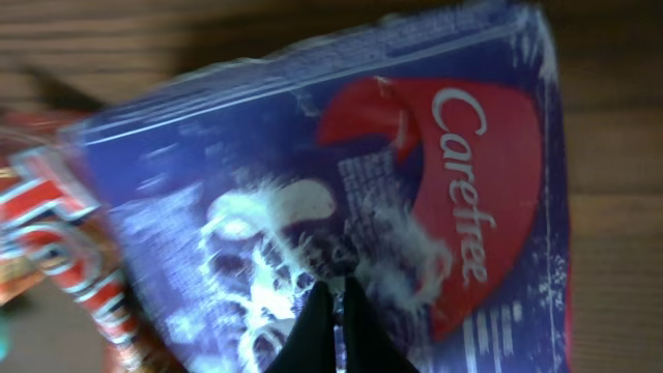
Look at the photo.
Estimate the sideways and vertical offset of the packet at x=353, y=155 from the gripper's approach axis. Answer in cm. Shift 0.7 cm right and 4.2 cm up.
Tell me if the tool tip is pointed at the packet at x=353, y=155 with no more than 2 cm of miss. no
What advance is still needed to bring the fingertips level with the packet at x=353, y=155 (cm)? 1.1 cm from the fingertips.
